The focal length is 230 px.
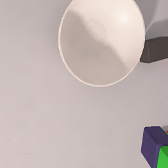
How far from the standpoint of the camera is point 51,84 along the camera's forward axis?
0.444 metres

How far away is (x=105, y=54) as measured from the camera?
483 mm

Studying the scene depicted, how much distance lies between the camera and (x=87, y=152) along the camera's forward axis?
51.3 centimetres

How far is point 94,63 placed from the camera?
0.473 metres

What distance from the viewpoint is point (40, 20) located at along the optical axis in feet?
1.348

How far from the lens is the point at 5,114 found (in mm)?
411

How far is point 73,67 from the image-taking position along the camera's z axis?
43.3 centimetres

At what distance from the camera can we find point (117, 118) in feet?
1.754

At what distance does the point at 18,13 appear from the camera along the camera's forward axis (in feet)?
1.280
